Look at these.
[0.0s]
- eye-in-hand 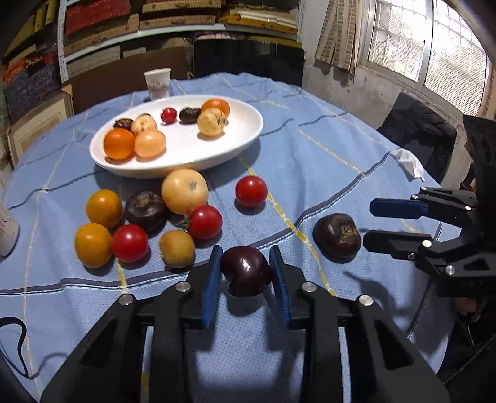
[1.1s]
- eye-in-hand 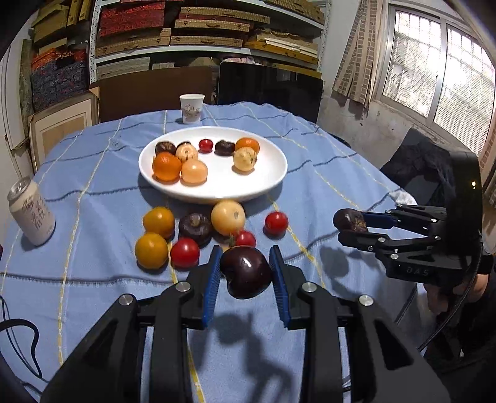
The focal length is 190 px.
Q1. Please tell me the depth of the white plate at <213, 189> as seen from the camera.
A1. approx. 0.284 meters

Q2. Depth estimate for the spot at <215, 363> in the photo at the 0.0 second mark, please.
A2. approx. 0.090 meters

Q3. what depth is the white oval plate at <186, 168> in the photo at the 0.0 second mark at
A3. approx. 0.166 meters

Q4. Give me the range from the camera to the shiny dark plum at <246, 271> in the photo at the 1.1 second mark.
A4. approx. 0.103 meters

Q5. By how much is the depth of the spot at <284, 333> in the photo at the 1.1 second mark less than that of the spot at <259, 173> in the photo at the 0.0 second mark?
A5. 0.075 meters

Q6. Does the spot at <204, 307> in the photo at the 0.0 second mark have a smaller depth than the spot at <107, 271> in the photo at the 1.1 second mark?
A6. yep

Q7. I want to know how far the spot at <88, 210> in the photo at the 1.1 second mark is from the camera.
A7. approx. 0.216 meters

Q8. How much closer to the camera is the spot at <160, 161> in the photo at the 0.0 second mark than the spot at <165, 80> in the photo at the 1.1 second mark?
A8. 0.802 meters

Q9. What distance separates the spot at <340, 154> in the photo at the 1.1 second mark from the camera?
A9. approx. 0.455 meters

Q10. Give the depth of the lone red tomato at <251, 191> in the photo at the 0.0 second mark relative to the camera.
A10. approx. 0.169 meters

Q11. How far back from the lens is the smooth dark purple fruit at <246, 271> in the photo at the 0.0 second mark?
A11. approx. 0.103 meters

